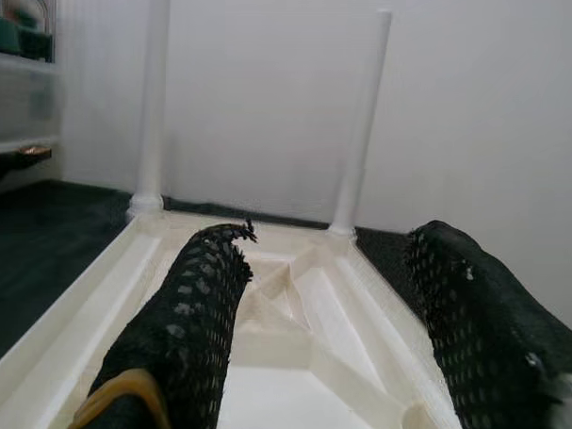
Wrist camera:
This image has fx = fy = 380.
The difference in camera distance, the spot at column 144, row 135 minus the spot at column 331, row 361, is one hundred ninety-eight millimetres.
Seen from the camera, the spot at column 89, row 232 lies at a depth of five hundred twenty-five millimetres.
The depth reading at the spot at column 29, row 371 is two hundred forty-nine millimetres.
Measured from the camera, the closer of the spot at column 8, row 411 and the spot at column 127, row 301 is the spot at column 8, row 411.
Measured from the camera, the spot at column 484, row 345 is sixty-four millimetres away.
